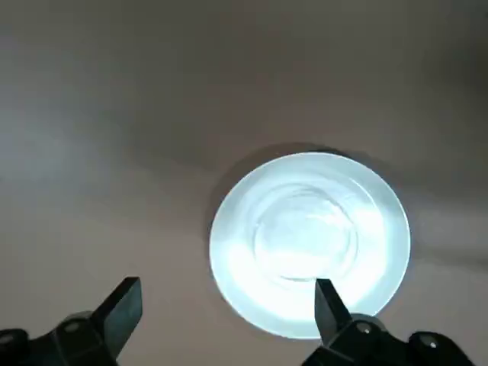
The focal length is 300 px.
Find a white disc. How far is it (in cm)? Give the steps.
Location: (310, 216)
Opposite edges: (215, 281), (401, 206)
Size in pixels = √((401 - 215)² + (281 - 206)²) = 201 px
Real size ≈ 18.6 cm
Distance from the camera = focal length · real size / size in pixels = 300 · 18.6 / 201 = 27.8 cm
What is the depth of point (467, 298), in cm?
29.5
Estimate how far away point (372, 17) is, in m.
0.25
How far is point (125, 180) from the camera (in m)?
0.28
